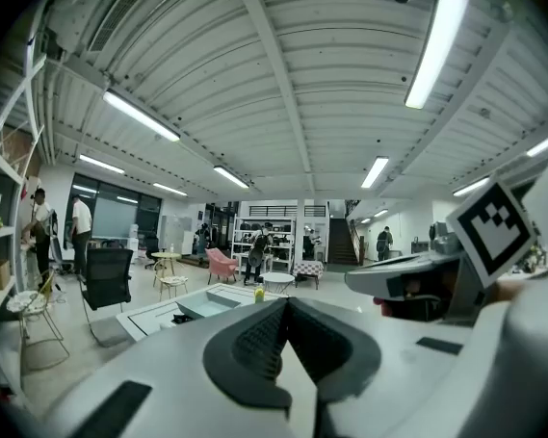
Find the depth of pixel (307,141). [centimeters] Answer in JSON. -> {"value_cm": 232.5}
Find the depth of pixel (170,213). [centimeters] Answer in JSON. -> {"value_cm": 490.6}
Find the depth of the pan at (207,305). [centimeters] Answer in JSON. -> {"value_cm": 51.9}
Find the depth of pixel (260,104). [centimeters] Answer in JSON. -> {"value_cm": 167.9}
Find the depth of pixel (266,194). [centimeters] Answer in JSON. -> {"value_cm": 479.5}
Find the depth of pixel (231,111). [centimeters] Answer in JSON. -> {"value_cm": 180.1}
